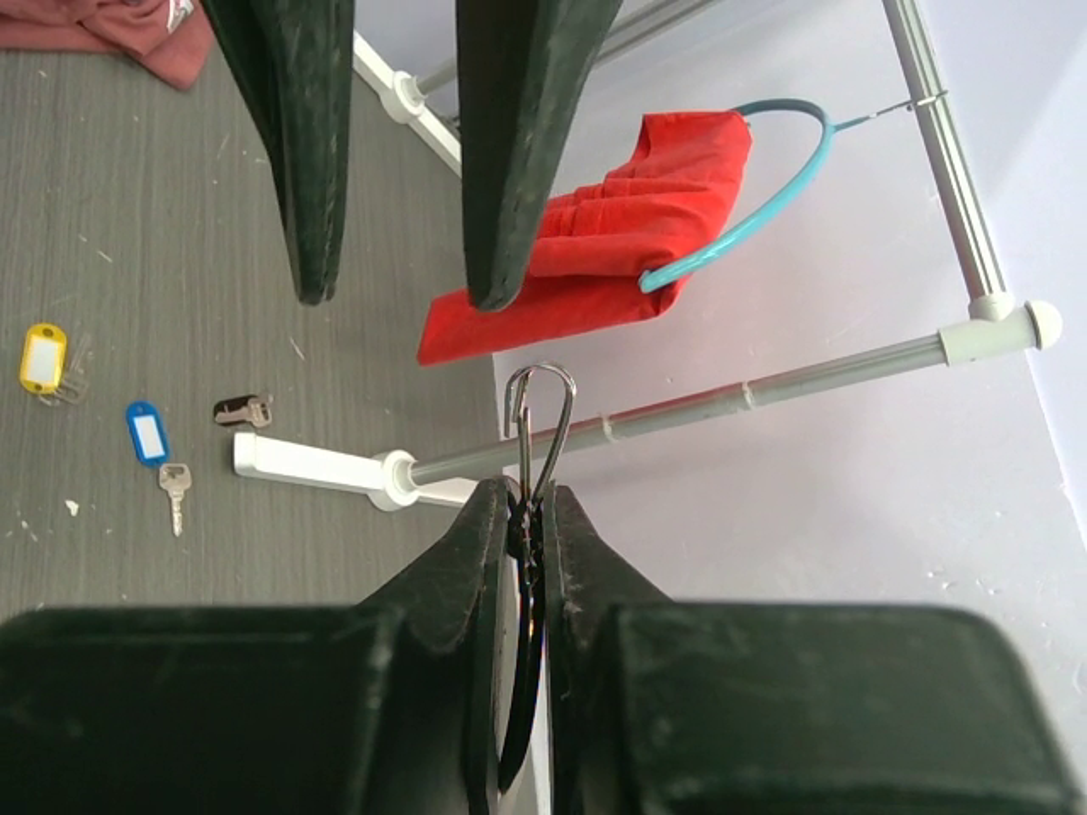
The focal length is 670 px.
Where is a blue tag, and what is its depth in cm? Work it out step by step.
Pixel: (145, 423)
Edges: (139, 400), (156, 466)
Apparent size = sqrt((156 - 139)^2 + (466 - 400)^2) = 68 px
Physical size ≈ 4.9 cm
Distance from the camera = focal length * physical size / apparent size = 670 * 4.9 / 68 = 48.3 cm
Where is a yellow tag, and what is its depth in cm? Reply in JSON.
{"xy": [46, 343], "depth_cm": 42.8}
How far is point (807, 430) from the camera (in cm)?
71.3
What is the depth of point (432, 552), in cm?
10.0
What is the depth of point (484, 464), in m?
0.606
